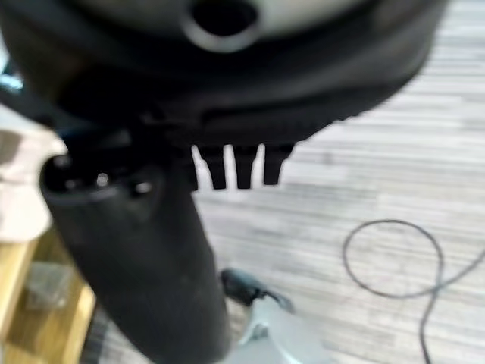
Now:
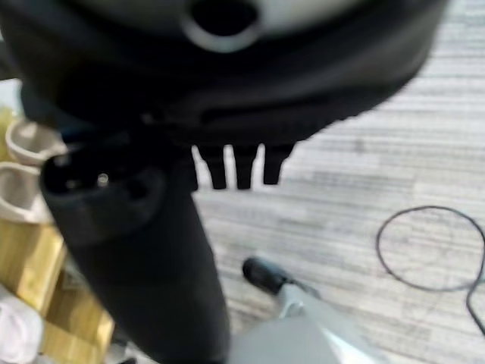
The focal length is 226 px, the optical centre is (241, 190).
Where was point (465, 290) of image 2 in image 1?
[426, 296]
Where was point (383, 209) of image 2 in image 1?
[350, 219]
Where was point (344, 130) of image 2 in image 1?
[315, 143]
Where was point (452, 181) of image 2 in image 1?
[412, 192]
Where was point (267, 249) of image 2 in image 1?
[241, 259]
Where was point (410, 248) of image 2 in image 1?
[375, 256]
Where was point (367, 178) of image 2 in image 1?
[336, 189]
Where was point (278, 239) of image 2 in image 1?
[252, 249]
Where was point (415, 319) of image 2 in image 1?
[381, 325]
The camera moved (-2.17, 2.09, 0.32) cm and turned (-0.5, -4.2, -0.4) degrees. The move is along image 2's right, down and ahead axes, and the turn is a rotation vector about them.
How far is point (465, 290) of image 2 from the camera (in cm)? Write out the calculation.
Same point in image 1: (426, 296)
Lens distortion: too large to triangulate
Depth by eye ≈ 38.6 cm
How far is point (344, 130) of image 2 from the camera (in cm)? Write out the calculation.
Same point in image 1: (315, 143)
Lens distortion: small
With the camera's turn undone = (315, 143) rotated by (0.5, 4.2, 0.4) degrees = (334, 140)
Disparity in x = 334 − 344 = -10 px
Pixels from centre = 334 − 241 = 93 px
Depth = (focal length × move right − pixels from centre × move ahead) / disparity = (226 × (-2.17) − 93 × 0.32) / (-10) = (-490.42 − 29.76) / (-10) = -520.18 / (-10) = 52.0 cm
